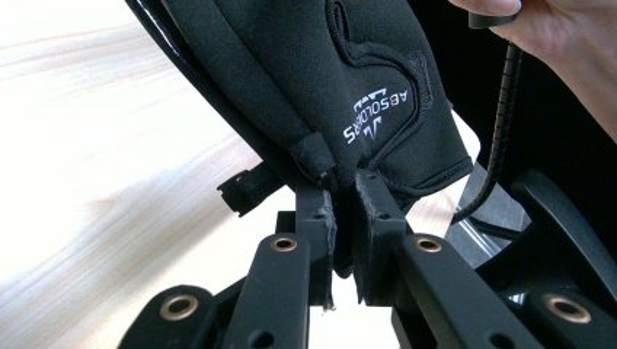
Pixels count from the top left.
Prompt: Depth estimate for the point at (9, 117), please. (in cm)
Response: Approximately 20.3 cm.

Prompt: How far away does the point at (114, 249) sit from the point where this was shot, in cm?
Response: I'd say 19.9 cm.

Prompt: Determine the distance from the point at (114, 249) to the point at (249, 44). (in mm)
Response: approx 176 mm

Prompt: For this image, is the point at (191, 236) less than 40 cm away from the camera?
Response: yes

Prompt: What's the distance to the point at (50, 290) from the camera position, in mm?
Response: Close to 176 mm.

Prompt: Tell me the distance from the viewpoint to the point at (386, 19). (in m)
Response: The camera is 0.121 m from the point at (386, 19).

